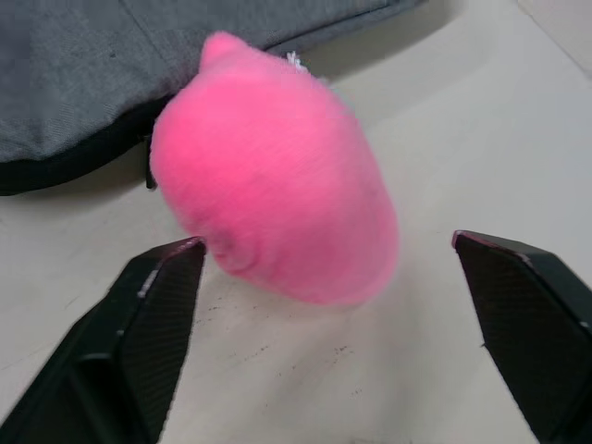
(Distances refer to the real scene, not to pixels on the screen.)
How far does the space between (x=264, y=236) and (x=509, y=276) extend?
2.35 inches

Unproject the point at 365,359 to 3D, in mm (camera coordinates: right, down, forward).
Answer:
(29, 58, 149)

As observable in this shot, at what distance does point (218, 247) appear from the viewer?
0.107 meters

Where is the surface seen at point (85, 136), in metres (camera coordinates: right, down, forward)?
(-0.070, -0.027, 0.119)

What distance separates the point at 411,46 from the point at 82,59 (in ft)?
0.608

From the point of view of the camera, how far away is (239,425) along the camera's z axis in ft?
0.422

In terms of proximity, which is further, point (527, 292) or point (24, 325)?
point (24, 325)

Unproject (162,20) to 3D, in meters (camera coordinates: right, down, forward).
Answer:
(-0.049, -0.073, 0.132)

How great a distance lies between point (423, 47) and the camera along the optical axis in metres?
0.228

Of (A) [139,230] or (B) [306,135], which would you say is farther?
(A) [139,230]

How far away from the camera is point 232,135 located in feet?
0.308

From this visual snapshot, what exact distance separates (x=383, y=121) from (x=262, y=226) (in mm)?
126

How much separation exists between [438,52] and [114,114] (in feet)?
0.667

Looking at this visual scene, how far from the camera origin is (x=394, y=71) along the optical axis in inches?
8.37

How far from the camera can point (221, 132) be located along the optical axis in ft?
0.308

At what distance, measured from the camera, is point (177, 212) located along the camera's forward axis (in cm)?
10.4

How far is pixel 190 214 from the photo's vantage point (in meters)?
0.101

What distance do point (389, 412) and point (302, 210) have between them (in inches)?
3.87

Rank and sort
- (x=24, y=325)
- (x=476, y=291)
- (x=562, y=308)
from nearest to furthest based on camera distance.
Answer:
(x=562, y=308) < (x=476, y=291) < (x=24, y=325)

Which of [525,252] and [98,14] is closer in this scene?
[525,252]

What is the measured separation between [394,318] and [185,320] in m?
0.099

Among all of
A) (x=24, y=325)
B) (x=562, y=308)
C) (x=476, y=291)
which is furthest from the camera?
(x=24, y=325)

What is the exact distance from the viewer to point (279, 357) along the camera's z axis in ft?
0.462
